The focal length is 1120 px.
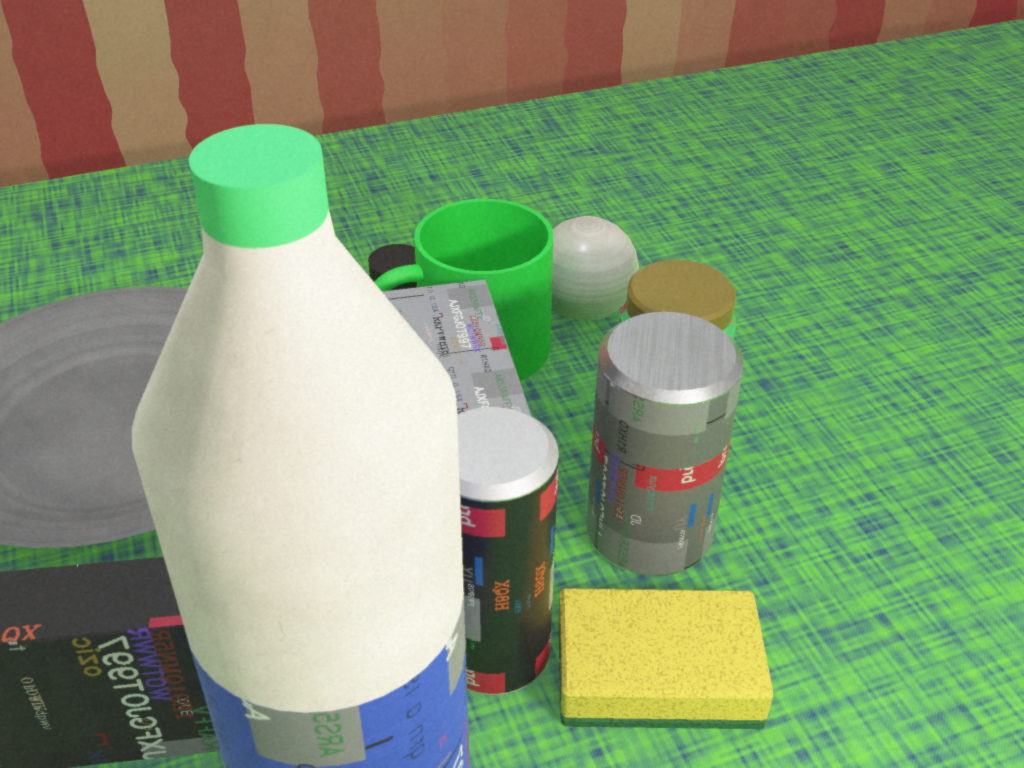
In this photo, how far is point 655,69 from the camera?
1135 millimetres

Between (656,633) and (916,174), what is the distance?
528mm

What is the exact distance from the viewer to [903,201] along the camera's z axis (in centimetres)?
84.5

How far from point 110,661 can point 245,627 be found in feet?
0.548

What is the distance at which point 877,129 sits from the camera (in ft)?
3.064

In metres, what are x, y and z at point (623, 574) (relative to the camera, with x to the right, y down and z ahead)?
(0.056, 0.096, 0.564)

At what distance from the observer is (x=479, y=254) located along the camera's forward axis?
2.318 feet

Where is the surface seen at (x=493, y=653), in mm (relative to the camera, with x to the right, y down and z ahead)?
(-8, 117, 485)

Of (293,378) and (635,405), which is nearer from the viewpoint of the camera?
(293,378)

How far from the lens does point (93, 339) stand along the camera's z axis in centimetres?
69.5

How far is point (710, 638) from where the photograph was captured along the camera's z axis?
19.76 inches

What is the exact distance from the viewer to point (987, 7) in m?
1.240

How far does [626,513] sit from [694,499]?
1.31 inches

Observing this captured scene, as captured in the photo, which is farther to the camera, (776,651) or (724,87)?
(724,87)

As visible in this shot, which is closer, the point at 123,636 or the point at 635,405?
the point at 123,636

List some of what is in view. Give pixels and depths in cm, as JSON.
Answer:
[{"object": "can", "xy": [660, 440], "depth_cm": 49.9}, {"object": "sponge", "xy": [662, 659], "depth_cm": 49.3}]

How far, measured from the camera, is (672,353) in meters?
0.505

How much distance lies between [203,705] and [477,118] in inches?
23.97
